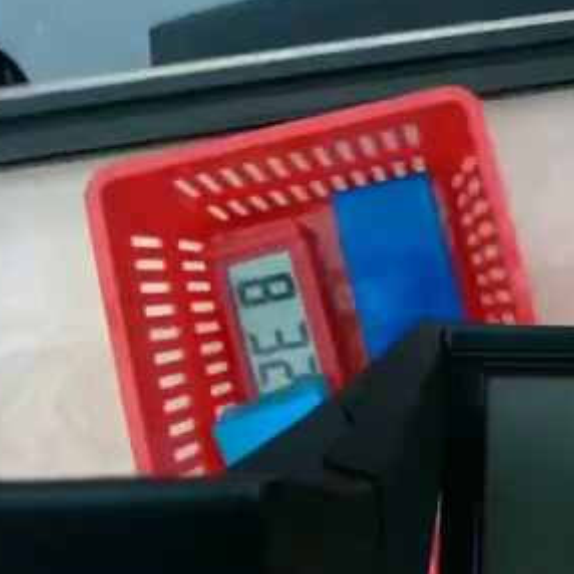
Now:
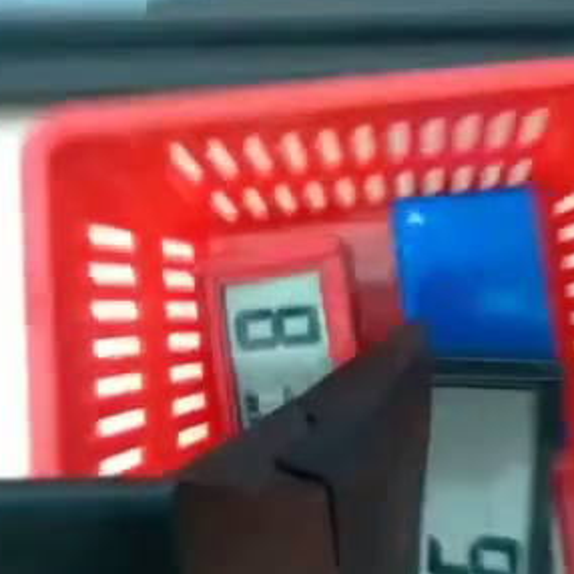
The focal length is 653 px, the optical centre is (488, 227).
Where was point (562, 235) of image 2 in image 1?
[453, 206]
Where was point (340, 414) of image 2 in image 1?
on the gripper
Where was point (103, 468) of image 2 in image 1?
[156, 384]
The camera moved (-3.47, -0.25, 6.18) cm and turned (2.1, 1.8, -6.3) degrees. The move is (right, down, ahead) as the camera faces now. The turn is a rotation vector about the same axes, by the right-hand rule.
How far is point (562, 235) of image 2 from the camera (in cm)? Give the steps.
In image 1: (453, 206)
Lens distortion: small
Without the rotation = (453, 206) rotated by (-2.1, -1.8, 6.3) degrees = (434, 225)
Parallax in x = 434 - 562 = -128 px
Pixels from centre = 434 - 488 = -54 px
Depth = (focal length × move right - pixels from centre × move ahead) / parallax = (653 × (-3.47) - (-54) × 6.18) / (-128) = (-2265.91 - (-333.72)) / (-128) = -1932.19 / (-128) = 15.1 cm
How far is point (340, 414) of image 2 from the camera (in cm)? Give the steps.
In image 1: it moves with the camera, so can't triangulate
Depth by eye ≈ 7.1 cm
